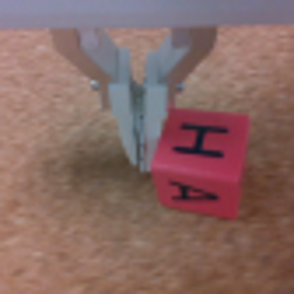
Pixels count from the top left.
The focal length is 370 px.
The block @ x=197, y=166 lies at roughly 14 centimeters from the camera.
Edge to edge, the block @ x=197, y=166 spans 3 centimeters.
